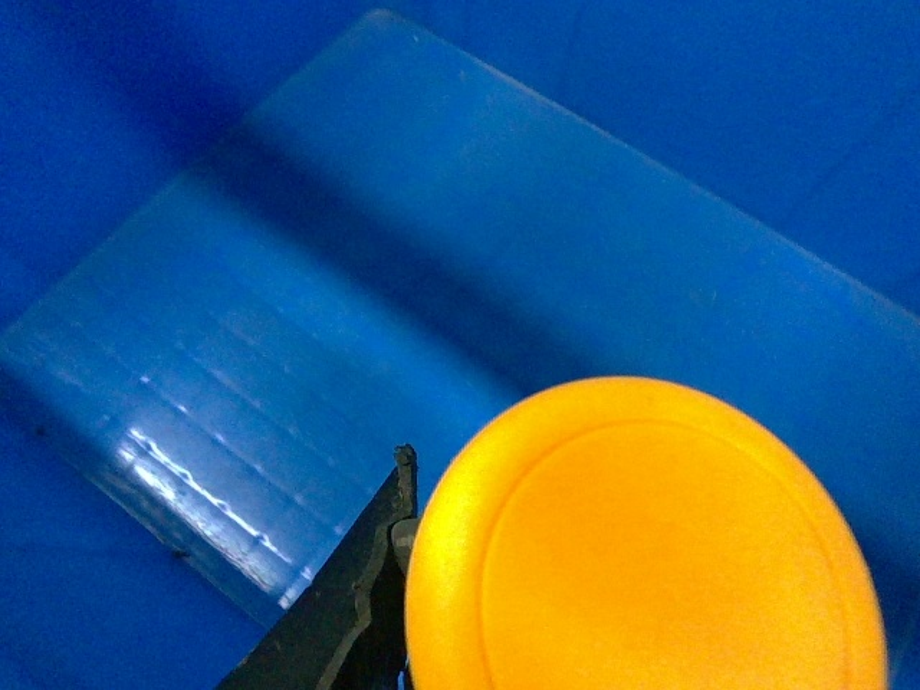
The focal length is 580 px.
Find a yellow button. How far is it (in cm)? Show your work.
Pixel: (624, 535)
Edge pixels: (419, 534), (851, 534)
Apparent span = 851 - 419 = 432 px
Real span: about 4.8 cm
Depth = focal length * real span / apparent span = 580 * 4.8 / 432 = 6.4 cm
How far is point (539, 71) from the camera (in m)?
0.316
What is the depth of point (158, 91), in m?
0.264
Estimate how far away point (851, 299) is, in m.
0.291
